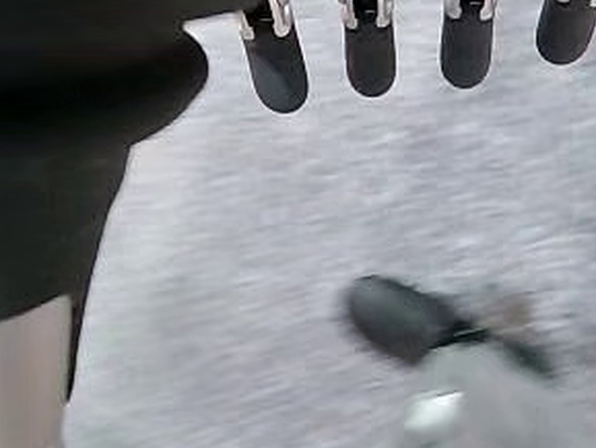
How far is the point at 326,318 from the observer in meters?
0.602

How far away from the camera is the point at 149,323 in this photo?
645mm

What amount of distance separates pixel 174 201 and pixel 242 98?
12.0cm

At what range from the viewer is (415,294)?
0.567m

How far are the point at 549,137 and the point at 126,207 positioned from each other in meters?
0.410

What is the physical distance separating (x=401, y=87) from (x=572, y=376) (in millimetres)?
309

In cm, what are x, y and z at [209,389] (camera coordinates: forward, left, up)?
(61.9, 7.8, -15.1)

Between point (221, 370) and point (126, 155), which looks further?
point (221, 370)

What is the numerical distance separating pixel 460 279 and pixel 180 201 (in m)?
0.279

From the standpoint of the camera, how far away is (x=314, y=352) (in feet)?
1.968

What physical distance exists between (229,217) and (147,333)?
131mm

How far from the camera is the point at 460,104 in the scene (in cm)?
60.3

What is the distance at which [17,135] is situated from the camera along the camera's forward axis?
4.8 centimetres

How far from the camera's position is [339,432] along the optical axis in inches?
22.97

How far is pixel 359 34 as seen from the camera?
0.575 ft

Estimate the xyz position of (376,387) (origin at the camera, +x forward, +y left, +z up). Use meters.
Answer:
(0.582, -0.071, -0.147)

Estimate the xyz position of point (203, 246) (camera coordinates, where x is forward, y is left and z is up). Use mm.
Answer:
(643, 87, -22)

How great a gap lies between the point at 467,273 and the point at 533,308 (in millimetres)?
66

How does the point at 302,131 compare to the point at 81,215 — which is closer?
the point at 81,215

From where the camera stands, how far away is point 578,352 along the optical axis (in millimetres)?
539
